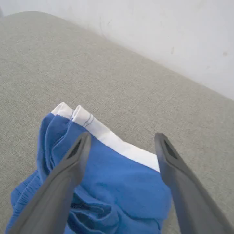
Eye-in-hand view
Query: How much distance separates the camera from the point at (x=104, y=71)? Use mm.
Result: 283 mm
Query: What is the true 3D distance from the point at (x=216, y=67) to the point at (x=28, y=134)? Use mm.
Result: 450 mm
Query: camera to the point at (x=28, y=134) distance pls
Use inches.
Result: 8.2 in
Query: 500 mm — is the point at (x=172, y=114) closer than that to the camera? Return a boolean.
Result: True
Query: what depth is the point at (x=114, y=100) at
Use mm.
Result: 245 mm
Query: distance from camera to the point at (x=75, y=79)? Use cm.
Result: 26.6 cm
